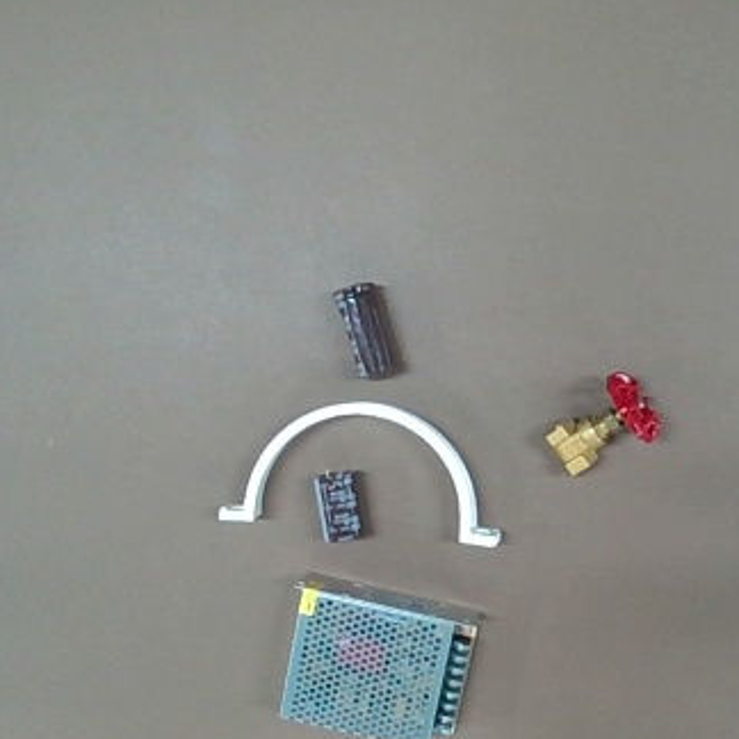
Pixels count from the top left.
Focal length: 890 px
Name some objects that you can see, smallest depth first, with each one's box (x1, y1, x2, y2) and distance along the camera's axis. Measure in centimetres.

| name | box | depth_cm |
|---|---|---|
| black cylindrical capacitor | [333, 283, 401, 379] | 59.8 |
| brass valve | [545, 372, 661, 477] | 60.4 |
| white curved handle | [219, 401, 502, 547] | 61.8 |

